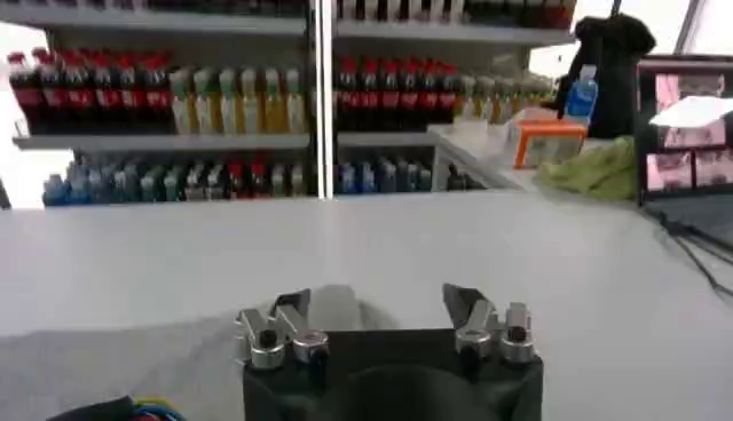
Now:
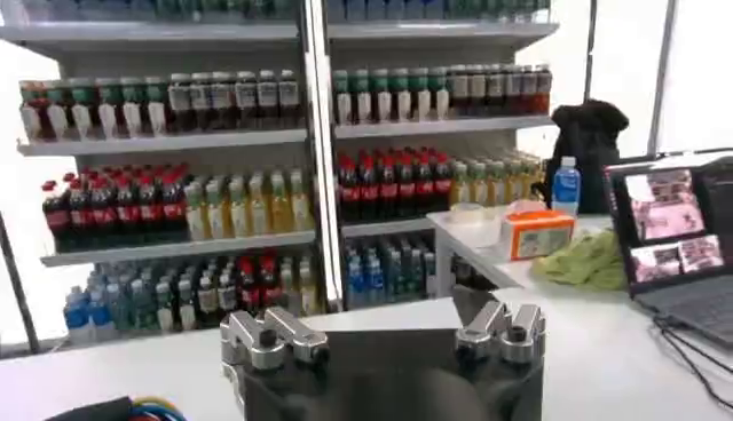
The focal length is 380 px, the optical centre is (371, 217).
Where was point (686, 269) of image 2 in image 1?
[699, 183]
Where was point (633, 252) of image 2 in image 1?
[649, 158]
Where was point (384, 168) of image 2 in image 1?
[386, 75]
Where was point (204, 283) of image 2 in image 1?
[191, 181]
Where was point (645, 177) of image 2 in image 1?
[676, 78]
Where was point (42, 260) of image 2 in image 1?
[15, 141]
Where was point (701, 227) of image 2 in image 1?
[723, 140]
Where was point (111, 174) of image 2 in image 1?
[88, 54]
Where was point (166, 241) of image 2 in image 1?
[150, 133]
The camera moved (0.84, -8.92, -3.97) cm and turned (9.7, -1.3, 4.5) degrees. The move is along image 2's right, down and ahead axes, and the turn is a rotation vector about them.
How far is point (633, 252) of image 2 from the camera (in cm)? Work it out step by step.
Same point in image 1: (649, 158)
Lens distortion: small
Corrected for the turn = (649, 158) rotated by (-9.7, 1.3, -4.5) degrees = (655, 200)
Parallax in y = 200 - 252 = -52 px
Pixels from centre = 200 - 217 = -17 px
Depth = (focal length * move down - pixels from centre * move ahead) / parallax = (380 * (-8.92) - (-17) * (-3.97)) / (-52) = (-3389.6 - 67.49) / (-52) = -3457.09 / (-52) = 66.5 cm
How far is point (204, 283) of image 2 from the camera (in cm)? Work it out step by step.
Same point in image 1: (191, 181)
Lens distortion: small
Corrected for the turn = (191, 181) rotated by (-9.7, 1.3, -4.5) degrees = (201, 259)
Parallax in y = 259 - 283 = -24 px
Pixels from centre = 259 - 217 = 42 px
Depth = (focal length * move down - pixels from centre * move ahead) / parallax = (380 * (-8.92) - 42 * (-3.97)) / (-24) = (-3389.6 - (-166.74)) / (-24) = -3222.86 / (-24) = 134.3 cm
